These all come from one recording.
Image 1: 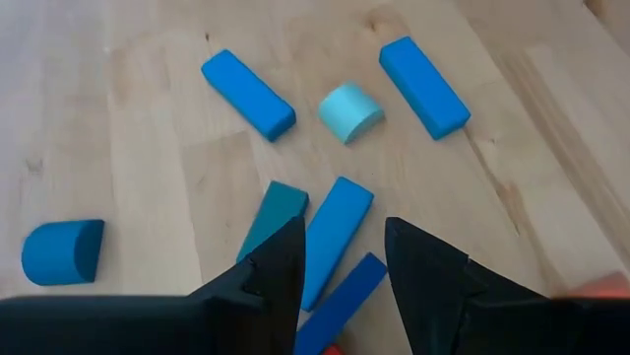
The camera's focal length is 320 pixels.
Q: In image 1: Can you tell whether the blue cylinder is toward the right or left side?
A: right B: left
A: B
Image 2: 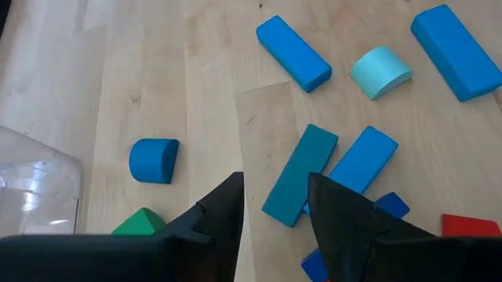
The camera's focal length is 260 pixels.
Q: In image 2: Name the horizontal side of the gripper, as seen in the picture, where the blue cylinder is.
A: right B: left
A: B
